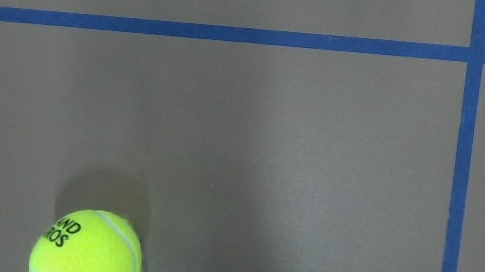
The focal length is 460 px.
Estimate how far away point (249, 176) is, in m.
0.321
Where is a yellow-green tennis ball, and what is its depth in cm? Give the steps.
Location: (85, 264)
Opposite edges: (29, 259), (141, 259)
Span in pixels = 141 - 29 = 112 px
True span ≈ 6.6 cm
Distance = focal length × true span / span in pixels = 460 × 6.6 / 112 = 27.1 cm
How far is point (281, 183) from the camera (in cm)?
32.0
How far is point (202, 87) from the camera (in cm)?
31.9
